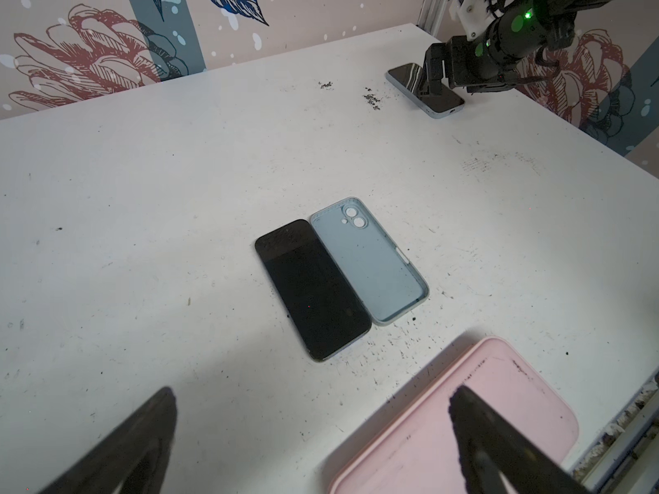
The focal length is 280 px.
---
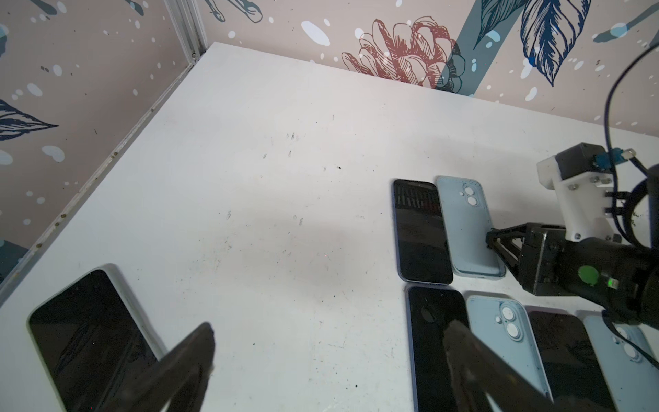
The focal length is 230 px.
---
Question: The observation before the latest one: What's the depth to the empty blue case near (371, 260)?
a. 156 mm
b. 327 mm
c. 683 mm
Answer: b

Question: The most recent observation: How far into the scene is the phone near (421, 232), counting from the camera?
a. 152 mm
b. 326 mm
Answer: b

